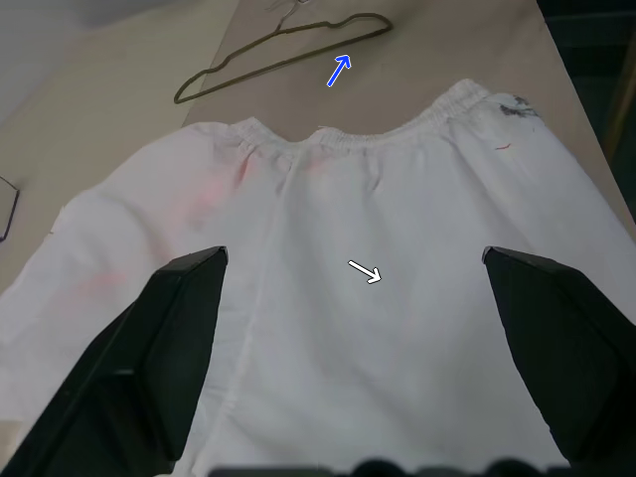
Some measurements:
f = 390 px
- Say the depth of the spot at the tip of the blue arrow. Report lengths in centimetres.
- The picture puts the spot at the tip of the blue arrow at a depth of 41.8 cm.
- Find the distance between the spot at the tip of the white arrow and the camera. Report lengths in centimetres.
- The distance between the lens and the spot at the tip of the white arrow is 24.7 cm.
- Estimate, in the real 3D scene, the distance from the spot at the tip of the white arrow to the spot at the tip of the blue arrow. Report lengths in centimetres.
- Straight-line distance, the spot at the tip of the white arrow to the spot at the tip of the blue arrow: 28.1 cm.
